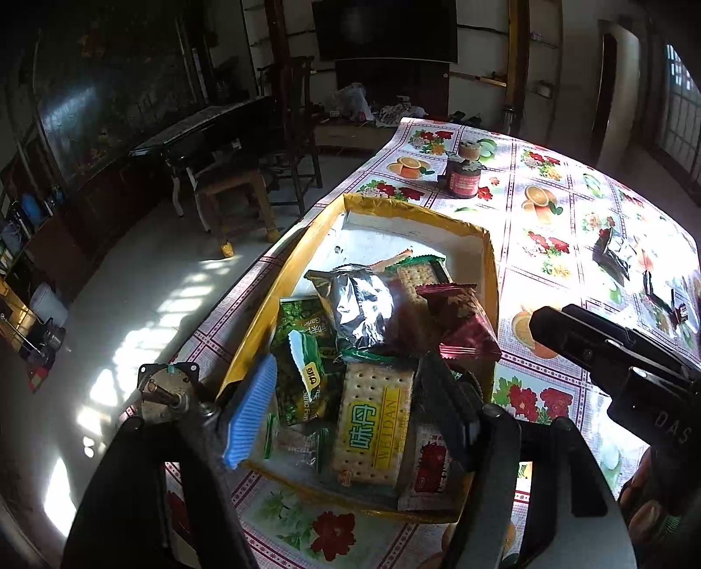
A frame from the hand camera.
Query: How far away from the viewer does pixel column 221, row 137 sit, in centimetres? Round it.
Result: 130
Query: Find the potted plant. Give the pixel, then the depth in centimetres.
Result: no potted plant in this image
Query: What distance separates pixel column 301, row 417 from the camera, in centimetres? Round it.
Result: 18
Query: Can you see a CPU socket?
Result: no
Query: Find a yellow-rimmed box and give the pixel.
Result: column 490, row 258
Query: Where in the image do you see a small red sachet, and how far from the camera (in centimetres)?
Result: column 431, row 469, 15 cm
